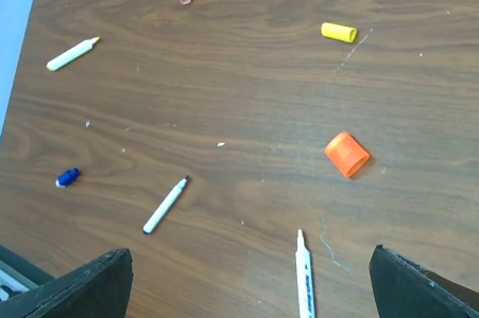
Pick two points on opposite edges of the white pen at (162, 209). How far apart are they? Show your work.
True size ≈ 8.7 cm
Edge pixels: (144, 234), (188, 175)
Apparent size = √((188 − 144)² + (234 − 175)²) = 74 px
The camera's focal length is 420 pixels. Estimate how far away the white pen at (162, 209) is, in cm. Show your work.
Distance from the camera = focal length × true size / apparent size = 420 × 8.7 / 74 = 49.4 cm
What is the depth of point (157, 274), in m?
0.473
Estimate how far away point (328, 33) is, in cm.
38.0
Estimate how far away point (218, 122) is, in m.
0.447
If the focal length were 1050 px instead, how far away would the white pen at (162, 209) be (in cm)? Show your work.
Distance from the camera = focal length × true size / apparent size = 1050 × 8.7 / 74 = 123.4 cm
